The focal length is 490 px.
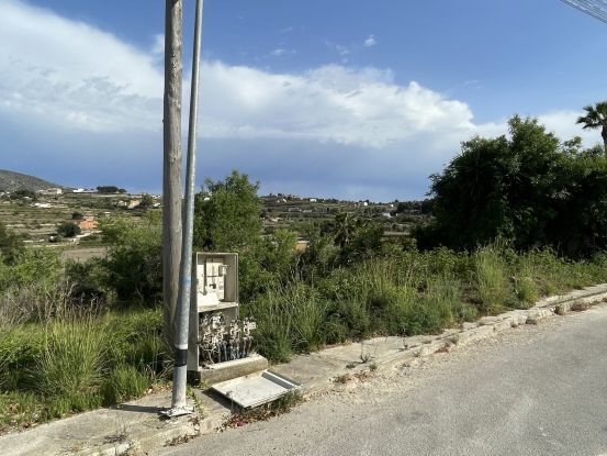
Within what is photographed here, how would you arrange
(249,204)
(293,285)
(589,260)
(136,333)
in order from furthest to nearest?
1. (249,204)
2. (589,260)
3. (293,285)
4. (136,333)

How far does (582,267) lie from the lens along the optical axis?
40.6 feet

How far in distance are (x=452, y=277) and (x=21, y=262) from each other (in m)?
16.9

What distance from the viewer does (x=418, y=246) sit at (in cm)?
1705

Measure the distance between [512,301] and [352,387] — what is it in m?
4.85

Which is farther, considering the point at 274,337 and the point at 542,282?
the point at 542,282

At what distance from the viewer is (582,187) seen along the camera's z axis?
581 inches

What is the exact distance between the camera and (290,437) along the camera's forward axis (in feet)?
13.1

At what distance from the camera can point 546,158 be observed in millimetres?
14503

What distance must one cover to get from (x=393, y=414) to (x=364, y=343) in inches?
80.2

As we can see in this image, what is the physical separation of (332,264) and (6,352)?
35.8 feet

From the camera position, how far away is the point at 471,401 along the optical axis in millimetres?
4616

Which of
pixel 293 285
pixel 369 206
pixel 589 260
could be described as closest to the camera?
pixel 293 285

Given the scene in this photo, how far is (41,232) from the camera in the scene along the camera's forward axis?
53542mm

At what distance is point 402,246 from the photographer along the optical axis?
15827 mm

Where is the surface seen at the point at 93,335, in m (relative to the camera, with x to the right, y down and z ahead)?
(-2.18, 1.12, 5.23)

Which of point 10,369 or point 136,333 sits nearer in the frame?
point 10,369

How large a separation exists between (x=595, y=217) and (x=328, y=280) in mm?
10165

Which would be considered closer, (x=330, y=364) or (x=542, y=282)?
(x=330, y=364)

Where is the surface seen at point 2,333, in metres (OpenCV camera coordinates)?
(-3.52, 1.24, 5.94)

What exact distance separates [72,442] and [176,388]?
871 mm

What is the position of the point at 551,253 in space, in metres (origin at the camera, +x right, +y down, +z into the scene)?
(7.24, 0.74, 13.91)

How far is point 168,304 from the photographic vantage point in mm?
5264
